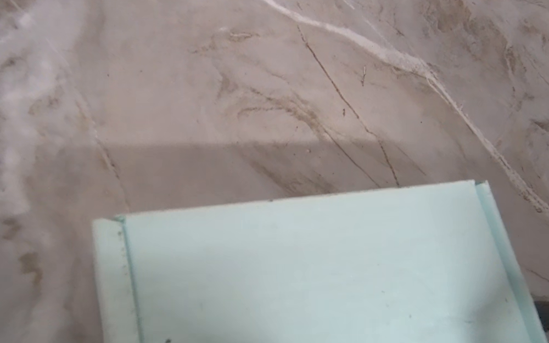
Out of point (70, 83) and point (519, 55), which one is the farther away? Return JSON. Answer: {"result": "point (519, 55)"}
farther from camera: point (474, 306) or point (474, 122)? Return JSON. Answer: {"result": "point (474, 122)"}
Give me the range from the camera to point (289, 284). Answer in inches. Return JSON. Answer: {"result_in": 4.1}
What depth does the camera see point (292, 125) at (inches)? Return JSON. Answer: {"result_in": 7.4}
What's the distance to point (218, 45) from the camera position (inches)? Return JSON. Answer: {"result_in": 7.3}
